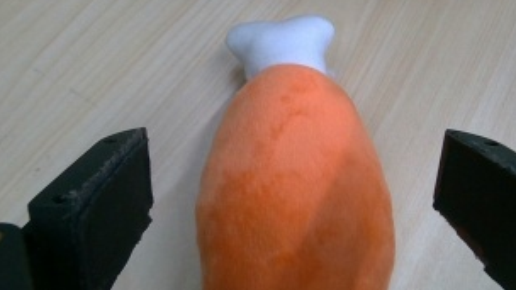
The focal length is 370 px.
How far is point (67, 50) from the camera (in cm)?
20.6
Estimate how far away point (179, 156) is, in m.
0.184
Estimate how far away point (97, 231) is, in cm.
7.0
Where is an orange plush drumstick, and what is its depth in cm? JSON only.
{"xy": [296, 200], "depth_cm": 12.4}
